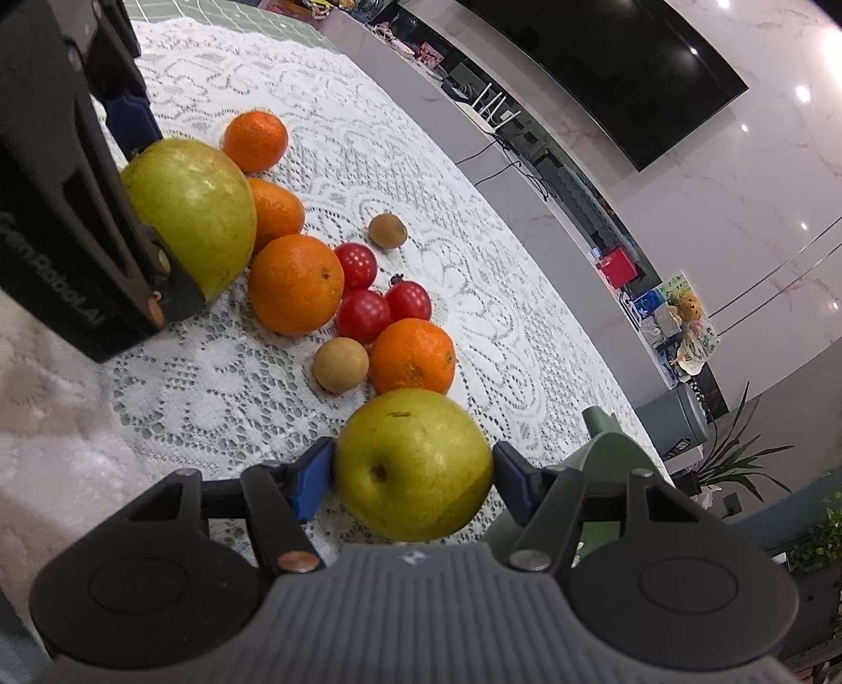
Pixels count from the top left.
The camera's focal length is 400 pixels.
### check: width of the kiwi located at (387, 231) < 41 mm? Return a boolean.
True

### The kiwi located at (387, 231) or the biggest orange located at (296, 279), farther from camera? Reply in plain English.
The kiwi, I'd say.

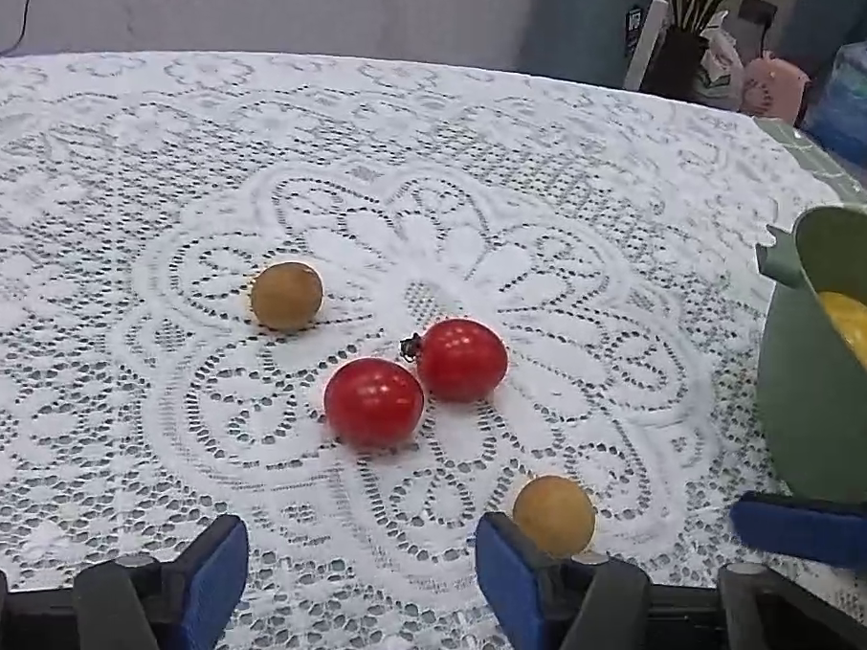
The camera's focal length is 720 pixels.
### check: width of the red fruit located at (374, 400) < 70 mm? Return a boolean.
True

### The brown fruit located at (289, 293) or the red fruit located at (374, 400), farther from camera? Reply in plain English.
The brown fruit, I'd say.

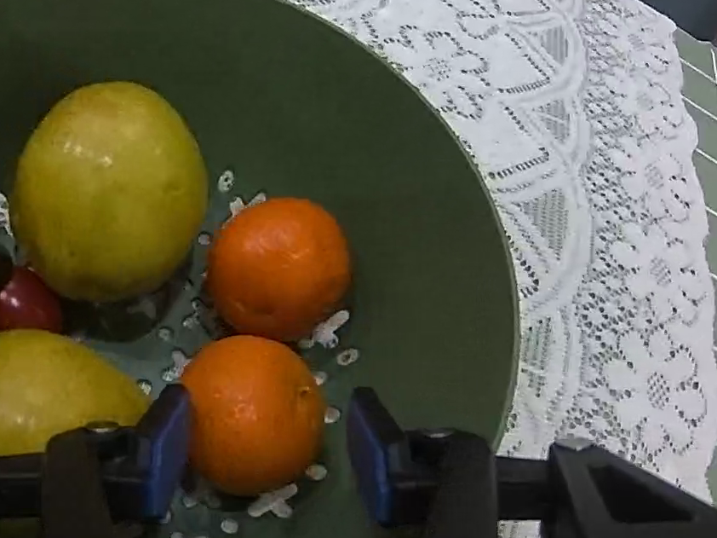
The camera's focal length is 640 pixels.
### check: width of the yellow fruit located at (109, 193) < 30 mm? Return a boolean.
False

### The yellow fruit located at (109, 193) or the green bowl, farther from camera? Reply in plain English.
The green bowl, I'd say.

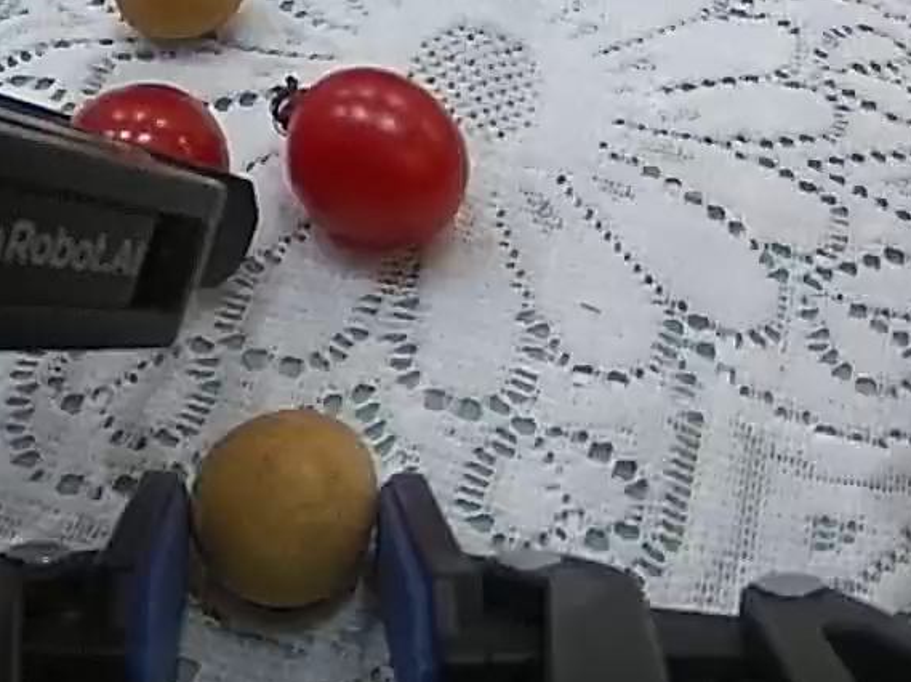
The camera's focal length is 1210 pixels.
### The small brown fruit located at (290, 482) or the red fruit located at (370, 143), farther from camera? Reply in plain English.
The red fruit, I'd say.

